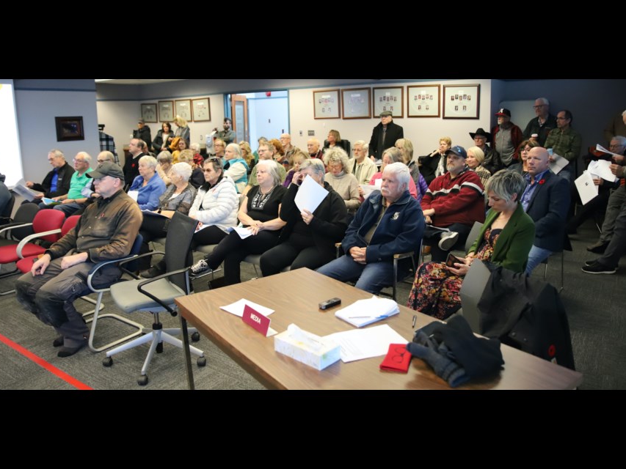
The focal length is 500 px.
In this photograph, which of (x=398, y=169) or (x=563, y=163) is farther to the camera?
(x=563, y=163)

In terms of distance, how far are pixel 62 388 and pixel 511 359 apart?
8.46 ft

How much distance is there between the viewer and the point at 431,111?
880cm

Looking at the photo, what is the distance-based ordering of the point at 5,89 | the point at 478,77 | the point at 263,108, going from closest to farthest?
the point at 478,77 < the point at 5,89 < the point at 263,108

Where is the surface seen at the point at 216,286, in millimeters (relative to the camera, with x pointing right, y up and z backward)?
(-901, -488, -4613)

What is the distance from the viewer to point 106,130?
1510 centimetres

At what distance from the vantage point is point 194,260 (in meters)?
5.55

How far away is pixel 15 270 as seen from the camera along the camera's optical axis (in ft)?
17.5

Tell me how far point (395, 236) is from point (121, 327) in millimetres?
2271

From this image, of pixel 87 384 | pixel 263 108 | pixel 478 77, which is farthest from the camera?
pixel 263 108

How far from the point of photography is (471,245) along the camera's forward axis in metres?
3.55

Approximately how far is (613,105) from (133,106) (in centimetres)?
1281

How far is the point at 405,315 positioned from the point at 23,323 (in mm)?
3341

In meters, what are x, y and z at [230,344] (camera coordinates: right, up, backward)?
(-0.33, -0.44, -2.01)

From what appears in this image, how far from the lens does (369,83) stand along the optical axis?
9.48 m

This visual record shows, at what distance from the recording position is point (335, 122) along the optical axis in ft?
33.7

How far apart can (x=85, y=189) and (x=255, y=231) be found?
3047 millimetres

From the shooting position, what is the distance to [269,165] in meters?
4.54

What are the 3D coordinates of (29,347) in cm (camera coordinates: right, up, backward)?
(-205, -82, -358)

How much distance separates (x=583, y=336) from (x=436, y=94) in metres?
5.96

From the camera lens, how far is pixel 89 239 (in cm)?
365

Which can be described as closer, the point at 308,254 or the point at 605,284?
the point at 308,254

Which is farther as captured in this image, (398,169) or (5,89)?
(5,89)
